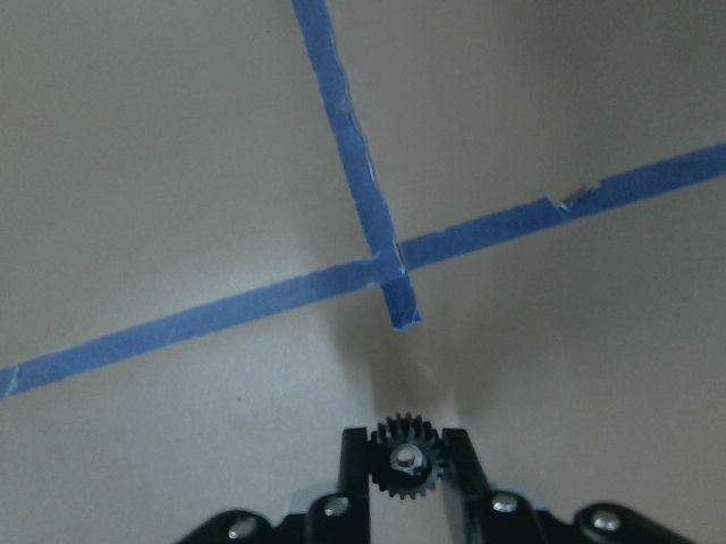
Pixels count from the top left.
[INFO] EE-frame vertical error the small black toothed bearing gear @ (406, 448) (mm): up 9
